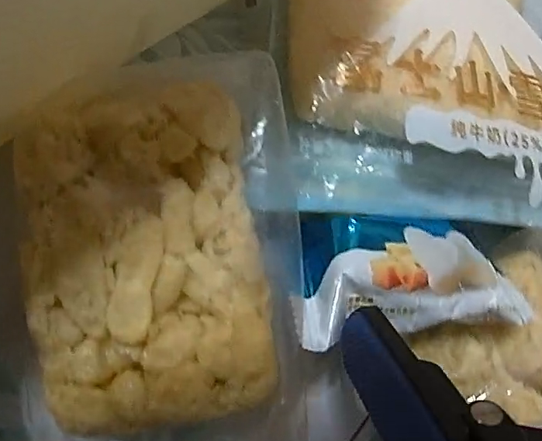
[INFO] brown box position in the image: Brown box not visible
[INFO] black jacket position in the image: Not found
